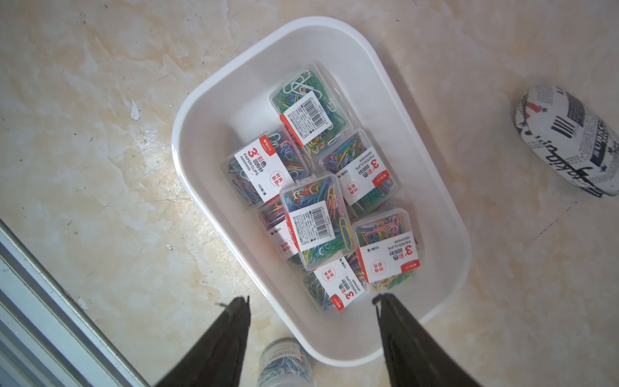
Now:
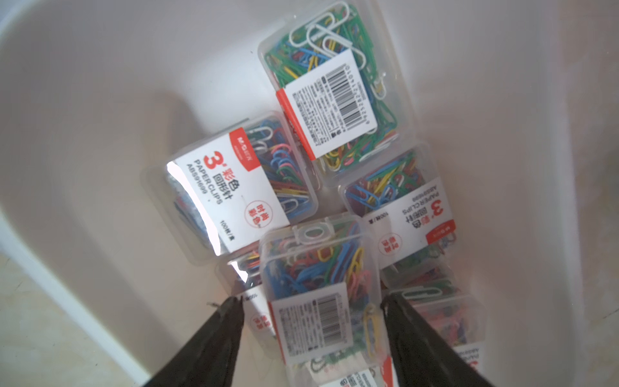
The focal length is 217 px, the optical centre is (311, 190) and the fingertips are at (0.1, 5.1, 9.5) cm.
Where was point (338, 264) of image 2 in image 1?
[320, 193]
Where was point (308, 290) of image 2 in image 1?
[306, 205]
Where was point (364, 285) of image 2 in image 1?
[338, 209]
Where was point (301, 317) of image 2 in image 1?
[304, 221]
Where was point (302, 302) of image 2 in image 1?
[304, 212]
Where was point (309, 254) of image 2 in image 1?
[304, 189]
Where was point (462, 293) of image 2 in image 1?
[396, 209]
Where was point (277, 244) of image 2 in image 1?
[288, 187]
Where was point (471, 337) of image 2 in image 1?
[404, 230]
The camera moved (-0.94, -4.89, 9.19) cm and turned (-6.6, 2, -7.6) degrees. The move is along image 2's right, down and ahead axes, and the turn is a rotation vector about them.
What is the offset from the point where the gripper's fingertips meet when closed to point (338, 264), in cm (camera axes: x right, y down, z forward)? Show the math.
Same point in image 1: (320, 193)
Lens distortion: small
With the camera's turn undone = (320, 193) rotated by (6.6, -2, 7.6) degrees = (314, 169)
Shift in y = 169 - 264 = -95 px
Pixels from centre = 169 - 190 = -21 px
Depth = (focal length × move down - pixels from centre × move ahead) / shift = (217 × (-4.89) - (-21) × 9.19) / (-95) = (-1061.13 - (-192.99)) / (-95) = -868.14 / (-95) = 9.1 cm
Right of the camera ≈ 1.2 cm
Down from the camera ≈ 2.9 cm
From the fingertips = (right, down, depth) - fingertips = (1.2, 2.9, 9.1) - (0.1, 5.1, 9.5) = (1.1, -2.2, -0.4) cm
Would closing now pinch that exact spot? no
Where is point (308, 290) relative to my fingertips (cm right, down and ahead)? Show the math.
Same point in image 1: (306, 205)
Lens distortion: small
With the camera's turn undone = (306, 205) rotated by (6.6, -2, 7.6) degrees = (298, 179)
Shift in y = 179 - 290 = -111 px
Pixels from centre = 179 - 190 = -11 px
Depth = (focal length × move down - pixels from centre × move ahead) / shift = (217 × (-4.89) - (-11) × 9.19) / (-111) = (-1061.13 - (-101.09)) / (-111) = -960.04 / (-111) = 8.6 cm
Right of the camera ≈ -0.1 cm
Down from the camera ≈ 3.7 cm
From the fingertips = (right, down, depth) - fingertips = (-0.1, 3.7, 8.6) - (0.1, 5.1, 9.5) = (-0.2, -1.4, -0.9) cm
Would closing now pinch that exact spot? maybe
